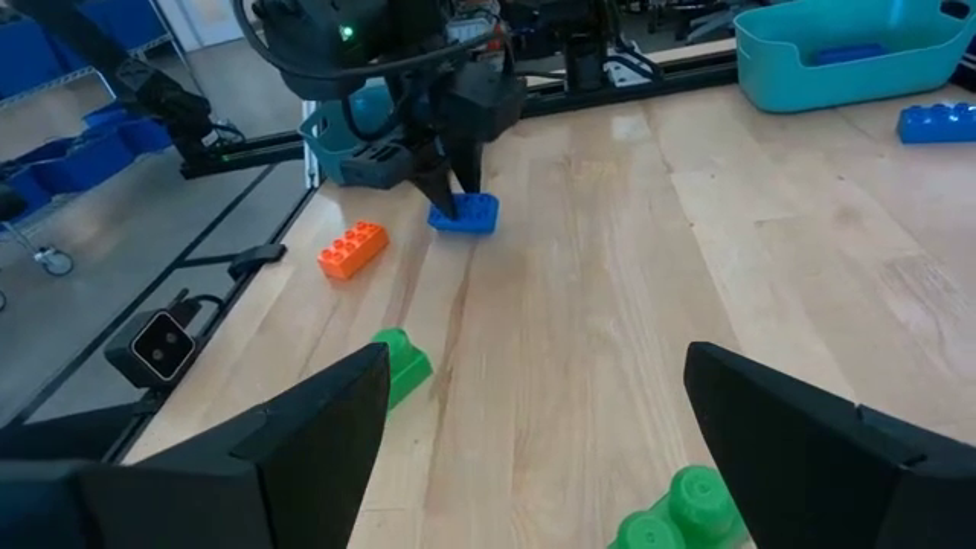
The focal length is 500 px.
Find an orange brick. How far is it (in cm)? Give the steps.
Location: (354, 249)
Endpoints: (325, 274), (380, 225)
Size in the image = √((380 − 325)² + (274 − 225)²) = 74 px
Physical size ≈ 6.7 cm
Distance from the camera = focal length × physical size ÷ size in the image = 500 × 6.7 ÷ 74 = 45.3 cm
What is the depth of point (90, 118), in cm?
315.8
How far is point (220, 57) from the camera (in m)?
4.468
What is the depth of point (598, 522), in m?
0.234
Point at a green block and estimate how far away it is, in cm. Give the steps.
Location: (412, 371)
Endpoints: (395, 328), (411, 390)
Size in the image = √((411 − 395)² + (390 − 328)²) = 64 px
Physical size ≈ 4.2 cm
Distance from the camera = focal length × physical size ÷ size in the image = 500 × 4.2 ÷ 64 = 32.8 cm
